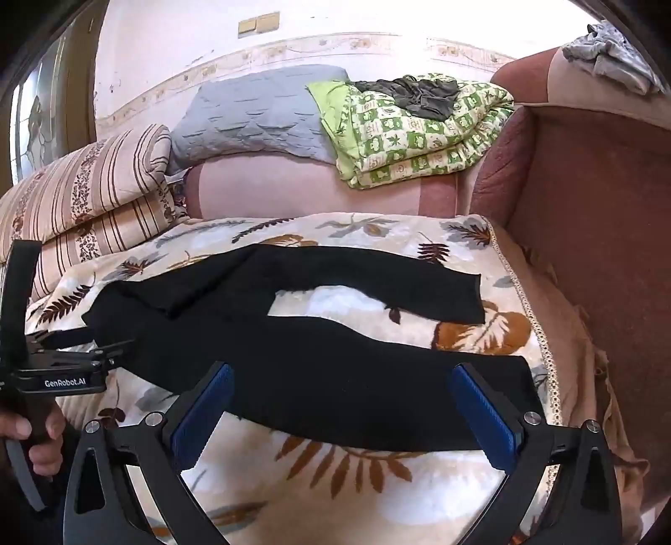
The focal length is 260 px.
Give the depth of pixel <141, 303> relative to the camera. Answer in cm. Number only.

29.5

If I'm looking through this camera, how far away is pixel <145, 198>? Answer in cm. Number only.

48.7

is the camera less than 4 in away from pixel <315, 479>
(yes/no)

no

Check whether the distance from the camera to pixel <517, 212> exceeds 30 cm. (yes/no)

yes

